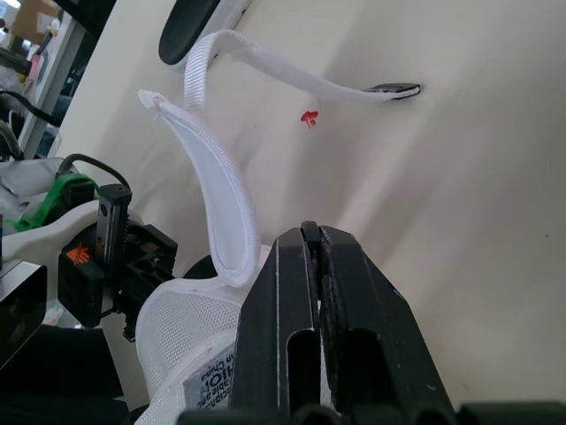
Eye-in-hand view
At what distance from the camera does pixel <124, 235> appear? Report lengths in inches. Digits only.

7.7

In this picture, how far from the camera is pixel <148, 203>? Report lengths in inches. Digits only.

12.7

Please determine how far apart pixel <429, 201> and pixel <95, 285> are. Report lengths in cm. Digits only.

17.4

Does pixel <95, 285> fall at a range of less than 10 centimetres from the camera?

Nope

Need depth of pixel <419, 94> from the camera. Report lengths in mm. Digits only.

160

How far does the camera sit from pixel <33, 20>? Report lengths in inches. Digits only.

52.6

